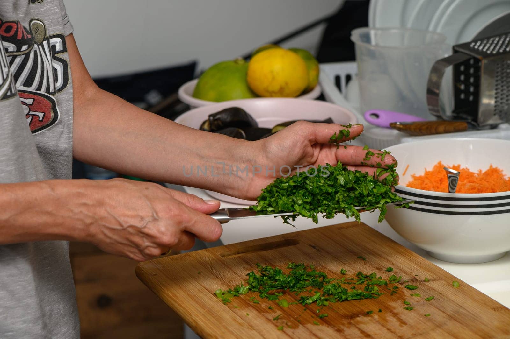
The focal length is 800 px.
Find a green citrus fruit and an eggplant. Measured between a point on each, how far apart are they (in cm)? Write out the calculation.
Green citrus fruit: at (224, 82), depth ~ 138.2 cm
Eggplant: at (293, 121), depth ~ 119.4 cm
Offset across the image ~ 13.5 cm
Depth offset = 138.2 - 119.4 = 18.8 cm
Straight-line distance = sqrt(offset across the image**2 + depth offset**2) = sqrt(13.5**2 + 18.8**2) = 23.1 cm
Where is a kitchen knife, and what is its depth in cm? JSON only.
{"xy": [249, 213], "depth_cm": 90.4}
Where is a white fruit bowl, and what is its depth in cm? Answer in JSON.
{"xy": [269, 117], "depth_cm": 131.6}
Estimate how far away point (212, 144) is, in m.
1.013
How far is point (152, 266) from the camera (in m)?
0.945
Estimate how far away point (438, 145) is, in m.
1.045
